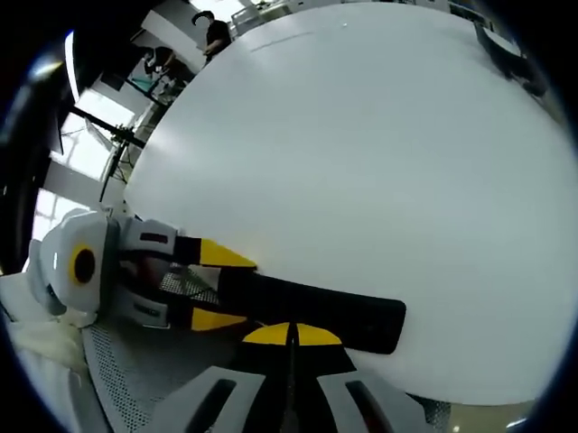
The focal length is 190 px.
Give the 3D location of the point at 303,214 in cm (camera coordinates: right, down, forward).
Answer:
(1.2, -1.6, 16.5)

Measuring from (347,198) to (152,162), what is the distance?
1.878 ft

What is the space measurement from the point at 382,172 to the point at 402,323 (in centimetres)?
11.8

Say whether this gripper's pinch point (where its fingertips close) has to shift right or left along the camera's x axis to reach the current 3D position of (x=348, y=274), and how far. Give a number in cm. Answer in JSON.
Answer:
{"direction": "right", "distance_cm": 3.3}

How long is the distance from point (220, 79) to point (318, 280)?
0.572 meters

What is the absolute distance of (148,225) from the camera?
129mm

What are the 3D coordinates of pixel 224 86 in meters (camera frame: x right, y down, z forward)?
(-0.162, -0.364, 0.349)

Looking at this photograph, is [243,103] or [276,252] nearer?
[276,252]

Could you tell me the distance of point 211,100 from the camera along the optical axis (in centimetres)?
35.1

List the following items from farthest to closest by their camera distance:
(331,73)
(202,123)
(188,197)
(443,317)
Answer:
(202,123) > (188,197) > (331,73) > (443,317)

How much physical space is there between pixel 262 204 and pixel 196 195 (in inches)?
5.10

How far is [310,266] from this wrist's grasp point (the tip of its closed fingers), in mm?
37

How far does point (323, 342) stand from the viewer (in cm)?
8.3

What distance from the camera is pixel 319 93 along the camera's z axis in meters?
0.196

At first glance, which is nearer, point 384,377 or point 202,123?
point 384,377

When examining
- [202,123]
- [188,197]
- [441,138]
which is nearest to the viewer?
[441,138]

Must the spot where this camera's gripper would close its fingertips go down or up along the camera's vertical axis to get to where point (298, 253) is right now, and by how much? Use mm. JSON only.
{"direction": "up", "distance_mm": 38}

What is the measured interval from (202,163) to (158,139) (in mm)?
447

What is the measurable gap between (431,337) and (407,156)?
147 millimetres

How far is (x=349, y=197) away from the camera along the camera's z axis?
0.150 metres

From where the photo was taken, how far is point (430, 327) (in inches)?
3.82

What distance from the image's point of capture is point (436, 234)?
0.111 m

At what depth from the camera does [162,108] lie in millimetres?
1311

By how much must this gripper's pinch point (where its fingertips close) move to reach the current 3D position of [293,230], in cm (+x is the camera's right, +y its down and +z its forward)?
(-0.8, -5.7, 3.8)

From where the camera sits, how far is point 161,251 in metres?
0.129

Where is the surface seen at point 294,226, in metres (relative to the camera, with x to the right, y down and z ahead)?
(0.004, -0.005, 0.167)
